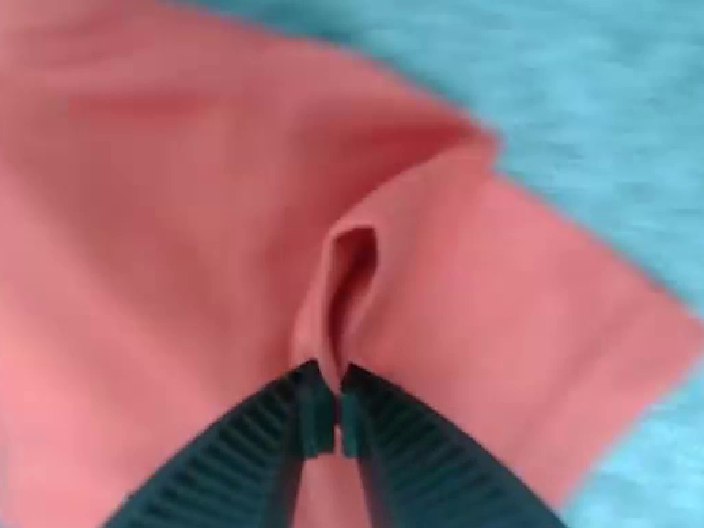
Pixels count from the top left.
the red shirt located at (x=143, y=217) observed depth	5.8 inches
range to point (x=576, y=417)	5.7 inches
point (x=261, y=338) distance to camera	6.0 inches
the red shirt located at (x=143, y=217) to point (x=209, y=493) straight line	3.0 inches
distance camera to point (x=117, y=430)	6.3 inches
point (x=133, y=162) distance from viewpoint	5.7 inches
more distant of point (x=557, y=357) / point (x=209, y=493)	Point (x=557, y=357)
